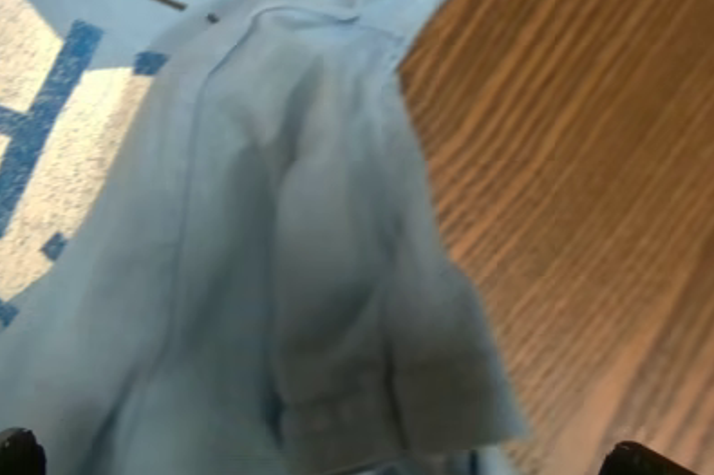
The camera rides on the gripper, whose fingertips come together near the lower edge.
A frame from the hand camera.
Question: how far should the hand go to the side and up or down to be in front of the cloth @ (x=165, y=288)
I need it in mm.
Answer: 36 millimetres to the left / 6 millimetres up

Question: Along the gripper's pointing direction, would the cloth @ (x=165, y=288) lie beyond a 21 millimetres advance?
Answer: yes

